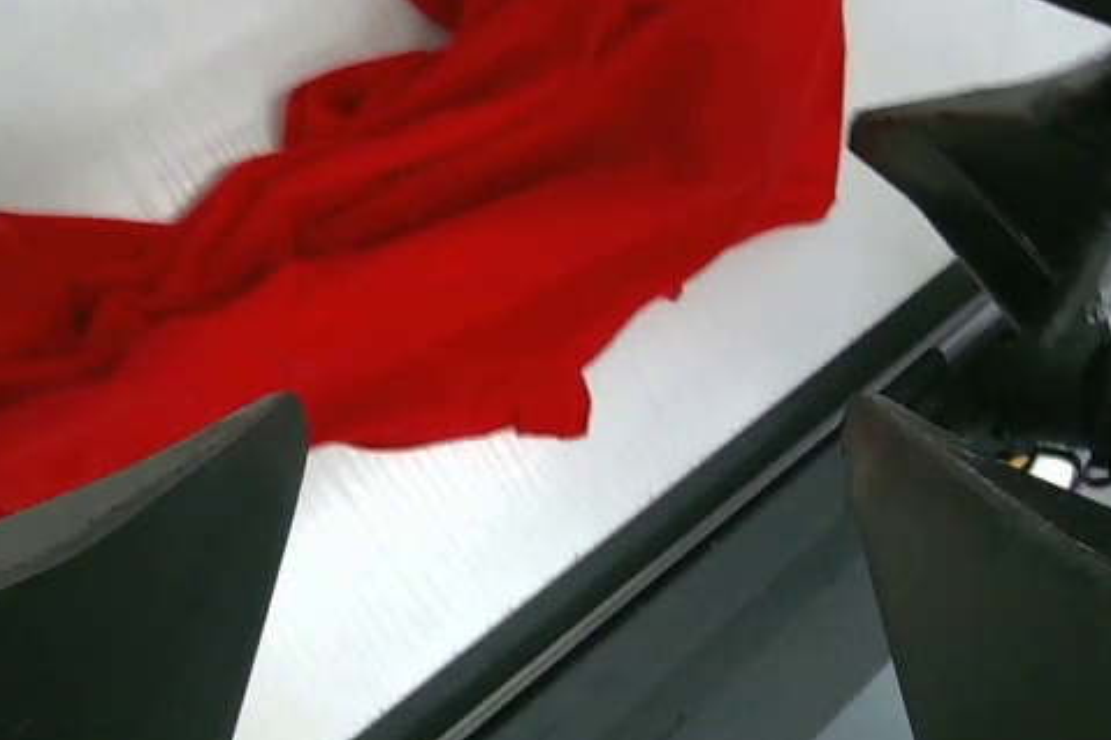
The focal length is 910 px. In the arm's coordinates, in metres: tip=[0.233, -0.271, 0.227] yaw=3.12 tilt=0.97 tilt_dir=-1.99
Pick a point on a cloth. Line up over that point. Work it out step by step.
Cloth: pixel (465, 212)
Where the gripper would land: (318, 347)
Gap right in the image ≈ 0.054 m
Gap up in the image ≈ 0.047 m
Image right, in the arm's axes = (cos(yaw), sin(yaw)) = (cos(3.12), sin(3.12)) = (-1.000, 0.022)
Image up, in the arm's axes = (-sin(yaw), cos(yaw)) = (-0.022, -1.000)
Move = gap right × image right + gap up × image up = 0.054 × (-1.000, 0.022) + 0.047 × (-0.022, -1.000) = (-0.055, -0.046) m
New position = tip + move = (0.233, -0.271) + (-0.055, -0.046) = (0.178, -0.317) m
Distance to move = √((-0.055)² + (-0.046)²) = 0.072 m
Lined up already (within 0.02 m)? 0.072 ≥ 0.02, so no
